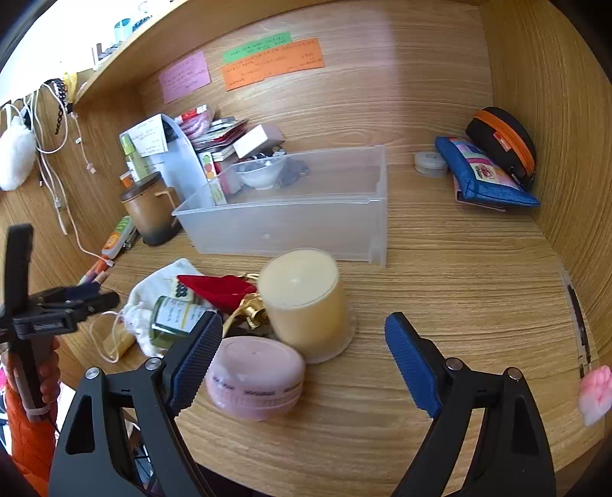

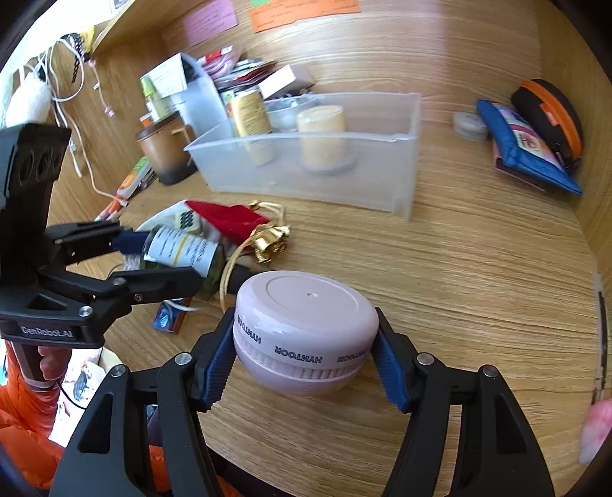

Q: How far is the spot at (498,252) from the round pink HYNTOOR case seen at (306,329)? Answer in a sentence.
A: The round pink HYNTOOR case seen at (306,329) lies at a distance from the spot at (498,252) of about 7 inches.
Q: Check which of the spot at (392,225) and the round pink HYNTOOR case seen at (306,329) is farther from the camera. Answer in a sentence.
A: Comparing the round pink HYNTOOR case seen at (306,329) and the spot at (392,225), the more distant object is the spot at (392,225).
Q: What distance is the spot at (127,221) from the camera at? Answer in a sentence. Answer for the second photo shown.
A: The camera is separated from the spot at (127,221) by 13 inches.
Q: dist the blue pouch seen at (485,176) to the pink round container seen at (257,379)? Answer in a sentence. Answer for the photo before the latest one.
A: The actual distance between the blue pouch seen at (485,176) and the pink round container seen at (257,379) is close to 13 inches.
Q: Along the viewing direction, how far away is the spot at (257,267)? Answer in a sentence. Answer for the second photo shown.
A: The z-distance from the camera to the spot at (257,267) is 7 inches.
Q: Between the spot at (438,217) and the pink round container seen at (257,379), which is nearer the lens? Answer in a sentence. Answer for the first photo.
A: Comparing the pink round container seen at (257,379) and the spot at (438,217), the smaller distance from the camera belongs to the pink round container seen at (257,379).
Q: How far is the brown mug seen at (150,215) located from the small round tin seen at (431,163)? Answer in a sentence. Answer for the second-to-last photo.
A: The distance separating the brown mug seen at (150,215) and the small round tin seen at (431,163) is roughly 19 inches.
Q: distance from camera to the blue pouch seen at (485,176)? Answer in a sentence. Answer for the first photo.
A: Seen from the camera, the blue pouch seen at (485,176) lies at a depth of 9 inches.
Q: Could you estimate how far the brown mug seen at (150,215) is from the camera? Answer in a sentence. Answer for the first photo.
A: The z-distance from the camera to the brown mug seen at (150,215) is 13 inches.
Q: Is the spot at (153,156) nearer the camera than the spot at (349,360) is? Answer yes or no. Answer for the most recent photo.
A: no
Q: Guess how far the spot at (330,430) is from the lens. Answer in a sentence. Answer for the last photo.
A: The spot at (330,430) is at a depth of 4 inches.
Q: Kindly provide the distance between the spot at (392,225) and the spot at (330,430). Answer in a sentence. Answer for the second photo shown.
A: Between the spot at (392,225) and the spot at (330,430), the distance is 6 inches.
